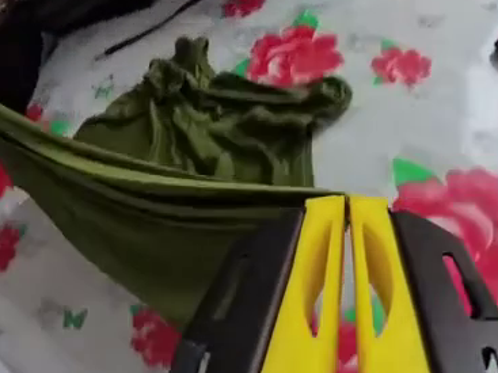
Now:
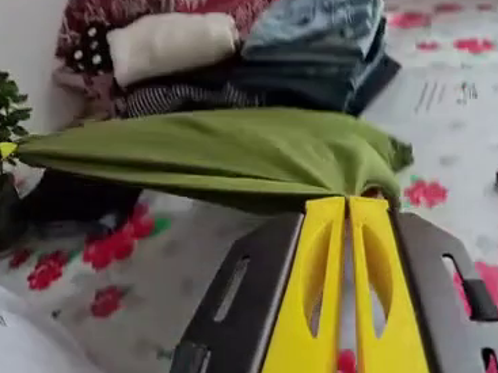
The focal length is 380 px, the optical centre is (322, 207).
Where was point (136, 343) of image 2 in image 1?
[40, 306]
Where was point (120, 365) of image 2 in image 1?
[25, 331]
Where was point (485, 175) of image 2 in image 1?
[478, 44]
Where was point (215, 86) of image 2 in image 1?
out of view
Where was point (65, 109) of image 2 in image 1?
out of view
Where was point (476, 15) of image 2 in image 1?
out of view
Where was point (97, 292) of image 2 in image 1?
out of view
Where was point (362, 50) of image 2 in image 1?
out of view
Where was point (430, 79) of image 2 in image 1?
out of view
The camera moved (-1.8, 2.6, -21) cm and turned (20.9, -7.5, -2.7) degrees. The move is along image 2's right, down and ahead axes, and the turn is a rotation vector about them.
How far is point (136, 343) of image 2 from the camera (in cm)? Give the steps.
In image 1: (40, 306)
Lens distortion: too large to triangulate
Depth by eye ≈ 64.8 cm
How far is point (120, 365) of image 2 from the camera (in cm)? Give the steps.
In image 1: (25, 331)
Lens distortion: too large to triangulate
Depth by eye ≈ 61.6 cm
